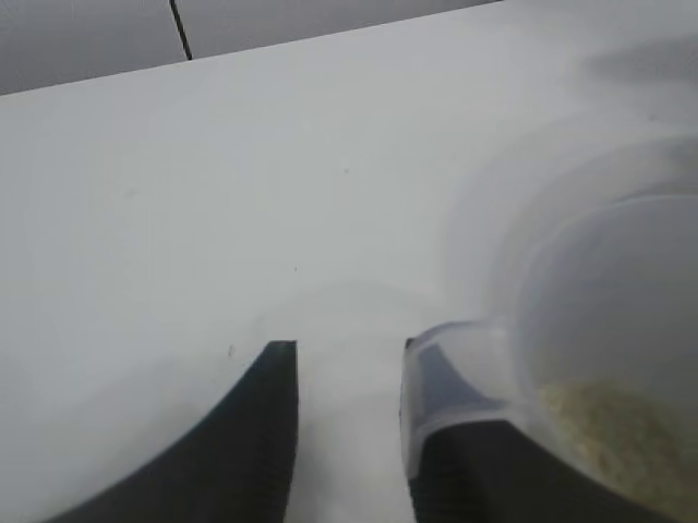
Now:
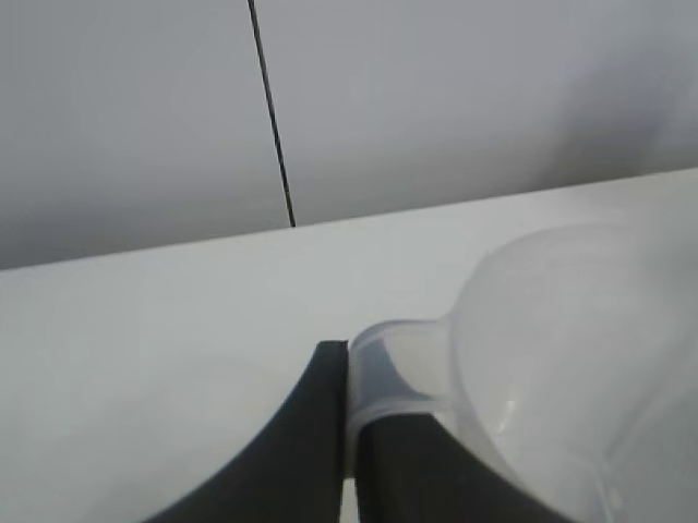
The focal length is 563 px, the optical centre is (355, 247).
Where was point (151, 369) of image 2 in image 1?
[14, 225]
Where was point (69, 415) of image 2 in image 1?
out of view
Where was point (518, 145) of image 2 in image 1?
out of view
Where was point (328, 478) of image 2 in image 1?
on the gripper
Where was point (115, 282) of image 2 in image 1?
out of view
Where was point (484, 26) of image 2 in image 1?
out of view
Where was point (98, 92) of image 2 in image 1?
out of view
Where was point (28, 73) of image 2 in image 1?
out of view
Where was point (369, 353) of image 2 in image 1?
on the gripper
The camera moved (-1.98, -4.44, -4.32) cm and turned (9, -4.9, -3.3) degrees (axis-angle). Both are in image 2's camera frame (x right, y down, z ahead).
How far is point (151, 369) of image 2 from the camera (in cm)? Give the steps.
In image 1: (14, 225)
Lens distortion: small
Corrected for the turn = (14, 225) rotated by (-9, 4.9, 3.3) degrees = (75, 295)
Shift in x = 75 − 151 = -76 px
Pixels from centre = 75 − 355 = -280 px
Depth = (focal length × move right − pixels from centre × move ahead) / shift = (563 × (-1.98) − (-280) × (-4.32)) / (-76) = (-1114.74 − 1209.6) / (-76) = -2324.34 / (-76) = 30.6 cm
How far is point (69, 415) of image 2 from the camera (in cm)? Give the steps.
In image 1: out of view, so can't triangulate
Depth ≈ 29.2 cm
